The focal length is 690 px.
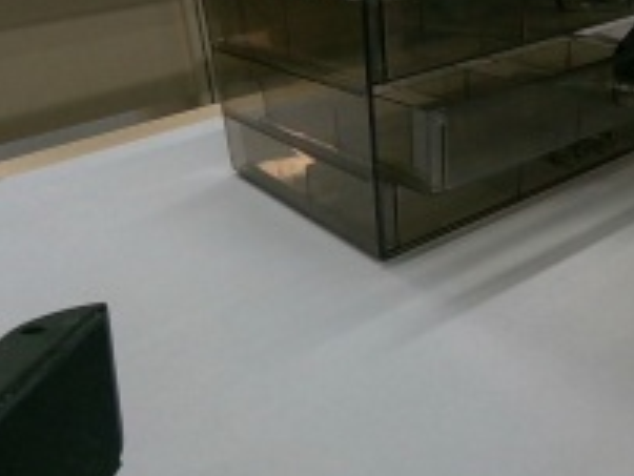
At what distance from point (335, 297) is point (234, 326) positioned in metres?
0.040

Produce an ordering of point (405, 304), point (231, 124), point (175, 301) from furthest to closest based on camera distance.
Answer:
point (231, 124) > point (175, 301) > point (405, 304)

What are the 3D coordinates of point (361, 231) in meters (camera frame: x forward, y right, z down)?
(0.285, 0.019, -0.002)

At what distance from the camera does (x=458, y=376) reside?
0.214 m

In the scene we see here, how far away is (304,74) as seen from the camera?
284mm

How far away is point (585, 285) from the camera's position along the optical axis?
252mm

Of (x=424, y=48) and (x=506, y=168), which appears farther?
(x=506, y=168)

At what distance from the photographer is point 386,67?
250mm

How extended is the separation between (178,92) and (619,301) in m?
1.535

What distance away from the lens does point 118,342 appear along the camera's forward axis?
25.1 centimetres

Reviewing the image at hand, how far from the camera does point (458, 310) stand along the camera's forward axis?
24.7 cm

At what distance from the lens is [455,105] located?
273 mm

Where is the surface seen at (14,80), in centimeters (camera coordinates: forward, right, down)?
(148.8, -62.5, -32.5)

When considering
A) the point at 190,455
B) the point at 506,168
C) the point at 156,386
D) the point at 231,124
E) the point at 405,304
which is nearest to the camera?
the point at 190,455

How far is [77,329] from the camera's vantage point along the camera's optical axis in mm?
85

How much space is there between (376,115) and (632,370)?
0.125 metres

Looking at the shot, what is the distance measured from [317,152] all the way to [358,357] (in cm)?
10.2

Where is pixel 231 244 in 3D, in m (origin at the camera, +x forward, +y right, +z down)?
(0.311, -0.038, 0.003)

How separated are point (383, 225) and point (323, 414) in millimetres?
94

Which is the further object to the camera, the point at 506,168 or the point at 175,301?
the point at 506,168

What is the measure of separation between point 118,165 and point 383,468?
0.940 ft

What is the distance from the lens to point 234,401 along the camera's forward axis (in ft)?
0.709

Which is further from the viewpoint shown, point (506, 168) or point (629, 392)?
point (506, 168)
